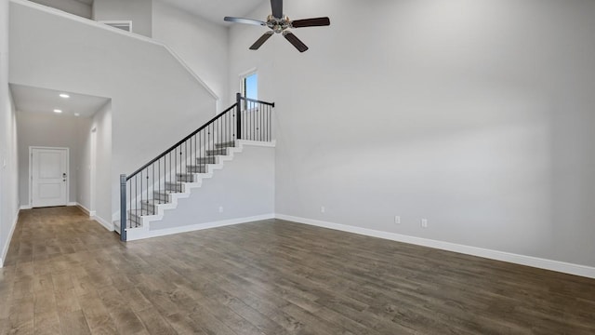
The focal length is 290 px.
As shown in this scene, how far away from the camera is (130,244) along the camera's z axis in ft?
15.6

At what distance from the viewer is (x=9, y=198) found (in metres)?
4.69

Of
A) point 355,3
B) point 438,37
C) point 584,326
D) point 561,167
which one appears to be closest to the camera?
point 584,326

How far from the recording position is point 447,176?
4445mm

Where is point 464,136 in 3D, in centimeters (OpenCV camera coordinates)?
(244, -46, 426)

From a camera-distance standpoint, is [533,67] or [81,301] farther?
[533,67]

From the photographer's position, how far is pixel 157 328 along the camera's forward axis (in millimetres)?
2250

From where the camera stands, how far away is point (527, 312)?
2.55 meters

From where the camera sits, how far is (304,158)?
658 cm

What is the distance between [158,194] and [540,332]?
246 inches

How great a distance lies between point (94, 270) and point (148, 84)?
166 inches

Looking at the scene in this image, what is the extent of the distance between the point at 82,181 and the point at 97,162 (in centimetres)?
264

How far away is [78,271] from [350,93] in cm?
505

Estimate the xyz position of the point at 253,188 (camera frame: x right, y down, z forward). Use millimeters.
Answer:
(-1039, 492, 6848)

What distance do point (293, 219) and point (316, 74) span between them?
10.8ft

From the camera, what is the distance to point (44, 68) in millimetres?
4973

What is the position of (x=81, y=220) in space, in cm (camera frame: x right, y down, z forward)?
(-526, 128, 707)

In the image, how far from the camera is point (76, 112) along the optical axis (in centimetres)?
706

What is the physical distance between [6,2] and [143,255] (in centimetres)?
425

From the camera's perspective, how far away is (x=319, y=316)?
7.98 feet

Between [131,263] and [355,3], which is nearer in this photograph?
[131,263]

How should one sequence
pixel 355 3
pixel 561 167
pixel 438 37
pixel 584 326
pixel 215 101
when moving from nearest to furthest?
pixel 584 326, pixel 561 167, pixel 438 37, pixel 355 3, pixel 215 101

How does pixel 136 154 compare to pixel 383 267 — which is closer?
pixel 383 267
